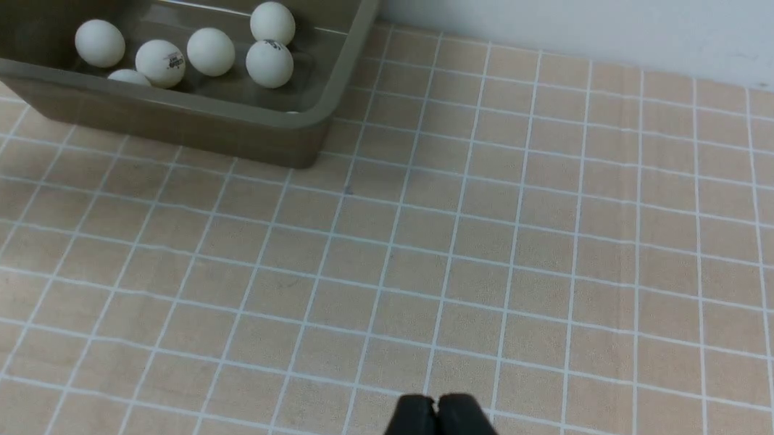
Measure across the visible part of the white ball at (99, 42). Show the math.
Physical size ≈ 3.9 cm
Opposite edges: (83, 59), (115, 28)
Size in pixels = sqrt((115 - 83)^2 + (59 - 28)^2) = 45 px
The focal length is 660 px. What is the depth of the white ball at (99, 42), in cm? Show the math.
Distance = focal length * physical size / size in pixels = 660 * 3.9 / 45 = 57.2 cm
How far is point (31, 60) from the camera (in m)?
0.56
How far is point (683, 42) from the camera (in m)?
0.59
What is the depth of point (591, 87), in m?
0.61
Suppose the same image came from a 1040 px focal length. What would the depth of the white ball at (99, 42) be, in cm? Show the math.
Distance = focal length * physical size / size in pixels = 1040 * 3.9 / 45 = 90.1 cm
